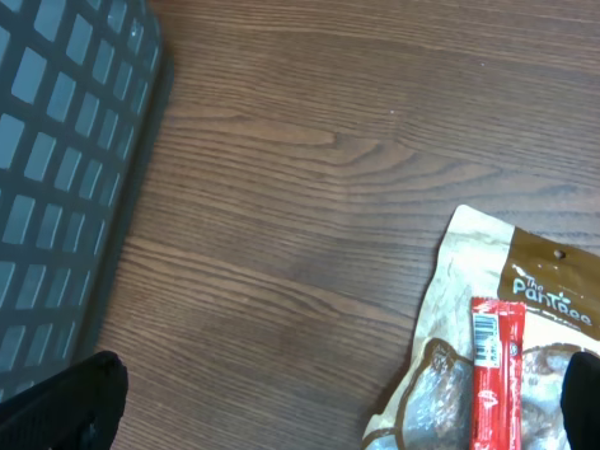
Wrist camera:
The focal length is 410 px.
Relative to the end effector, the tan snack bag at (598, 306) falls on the right.
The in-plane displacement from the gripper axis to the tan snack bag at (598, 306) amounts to 7 in to the right and 4 in down.
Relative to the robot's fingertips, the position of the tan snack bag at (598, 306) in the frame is higher.
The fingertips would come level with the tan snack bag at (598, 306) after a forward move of 6 in.
